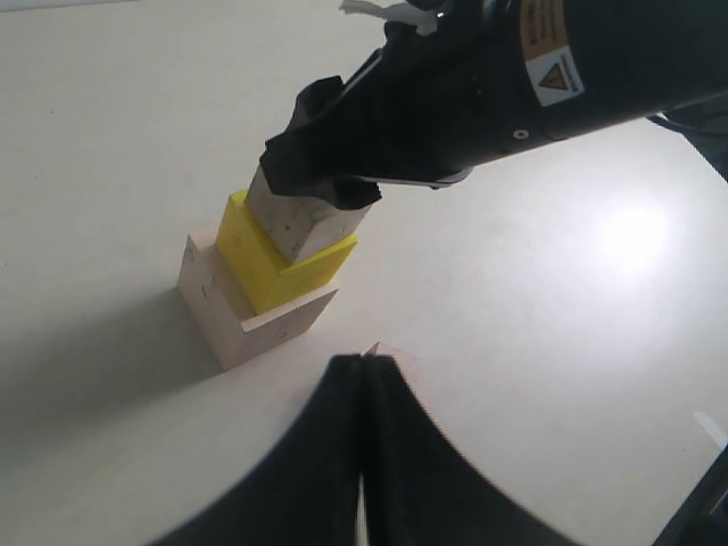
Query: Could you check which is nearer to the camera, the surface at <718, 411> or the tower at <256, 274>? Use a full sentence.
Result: In the depth comparison of the surface at <718, 411> and the tower at <256, 274>, the closer one is the tower at <256, 274>.
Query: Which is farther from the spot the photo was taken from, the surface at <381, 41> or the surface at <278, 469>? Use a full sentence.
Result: Between the surface at <381, 41> and the surface at <278, 469>, the more distant from the lens is the surface at <381, 41>.
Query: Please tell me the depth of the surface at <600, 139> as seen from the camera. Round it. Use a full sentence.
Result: The surface at <600, 139> lies at roughly 77 centimetres from the camera.
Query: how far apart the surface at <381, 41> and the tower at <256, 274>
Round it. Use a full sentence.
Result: The distance of the surface at <381, 41> from the tower at <256, 274> is about 47 centimetres.
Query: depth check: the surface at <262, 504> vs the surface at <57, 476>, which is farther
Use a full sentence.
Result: Looking at the surface at <262, 504> and the surface at <57, 476>, the one further back is the surface at <57, 476>.
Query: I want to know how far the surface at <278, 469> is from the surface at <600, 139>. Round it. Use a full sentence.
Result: The distance separating the surface at <278, 469> and the surface at <600, 139> is roughly 79 centimetres.
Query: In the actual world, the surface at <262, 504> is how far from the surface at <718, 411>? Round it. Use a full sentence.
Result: In the real scene, the surface at <262, 504> and the surface at <718, 411> are separated by 66 centimetres, point to point.
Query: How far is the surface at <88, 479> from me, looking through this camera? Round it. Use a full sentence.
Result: The surface at <88, 479> sits 36 centimetres from the camera.
